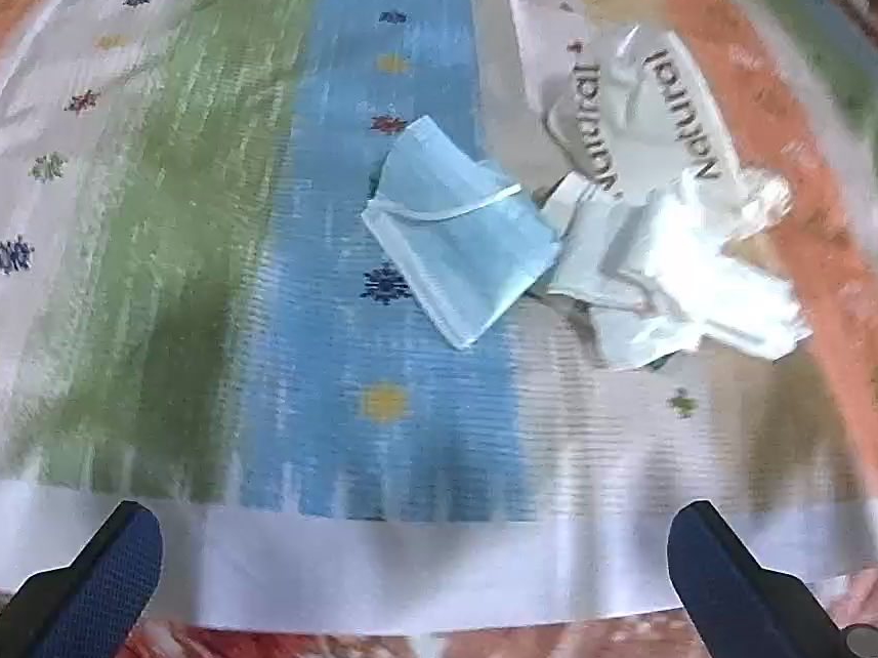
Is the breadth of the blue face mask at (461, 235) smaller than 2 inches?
No.

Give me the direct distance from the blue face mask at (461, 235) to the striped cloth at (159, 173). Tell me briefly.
Straight line: 6.5 inches.

